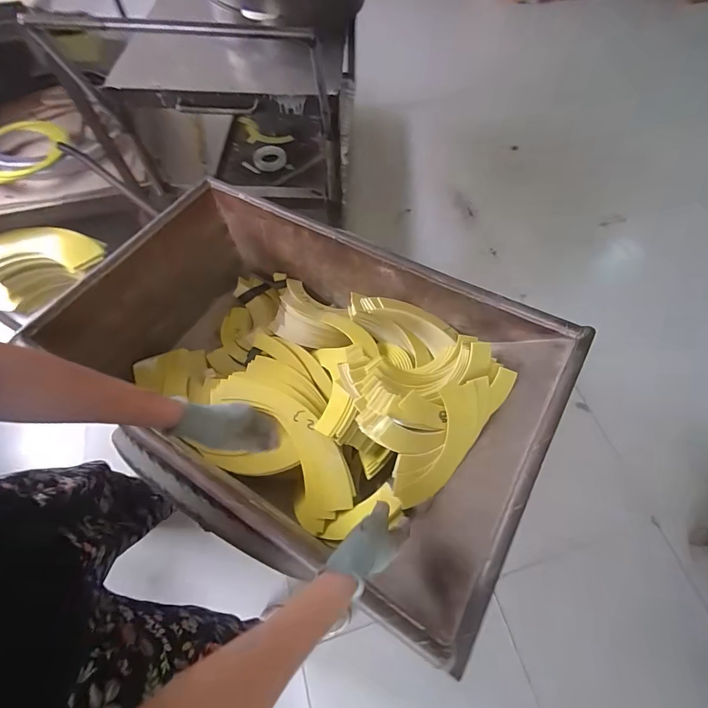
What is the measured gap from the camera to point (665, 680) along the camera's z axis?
0.99 metres

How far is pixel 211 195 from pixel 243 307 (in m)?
0.32

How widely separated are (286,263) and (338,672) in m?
1.29

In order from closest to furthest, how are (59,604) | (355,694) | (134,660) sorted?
(59,604)
(134,660)
(355,694)

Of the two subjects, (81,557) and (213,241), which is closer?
(81,557)

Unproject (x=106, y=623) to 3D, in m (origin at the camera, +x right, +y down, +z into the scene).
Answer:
(-0.327, 0.357, 0.497)

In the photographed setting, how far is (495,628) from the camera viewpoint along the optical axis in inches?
47.82

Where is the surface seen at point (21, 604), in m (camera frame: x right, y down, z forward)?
(-0.350, 0.264, 0.396)

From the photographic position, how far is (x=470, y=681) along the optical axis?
3.714 feet

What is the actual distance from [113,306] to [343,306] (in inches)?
23.82

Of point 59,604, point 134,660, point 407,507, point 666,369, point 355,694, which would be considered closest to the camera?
point 59,604

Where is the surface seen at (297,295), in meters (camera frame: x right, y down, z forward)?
(-0.164, -0.171, 1.077)

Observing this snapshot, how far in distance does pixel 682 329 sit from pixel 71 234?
2.12 m

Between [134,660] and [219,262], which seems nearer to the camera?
[134,660]

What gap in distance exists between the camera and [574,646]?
1119 millimetres

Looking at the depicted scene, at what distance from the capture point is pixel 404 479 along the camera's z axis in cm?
68.4

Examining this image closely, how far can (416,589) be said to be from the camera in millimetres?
595

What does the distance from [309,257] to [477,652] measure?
1323mm

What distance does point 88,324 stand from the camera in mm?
967

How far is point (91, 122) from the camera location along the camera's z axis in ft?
4.29

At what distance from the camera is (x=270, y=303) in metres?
1.14

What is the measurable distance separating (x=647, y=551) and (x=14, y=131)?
2.97m

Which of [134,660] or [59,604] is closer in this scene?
[59,604]
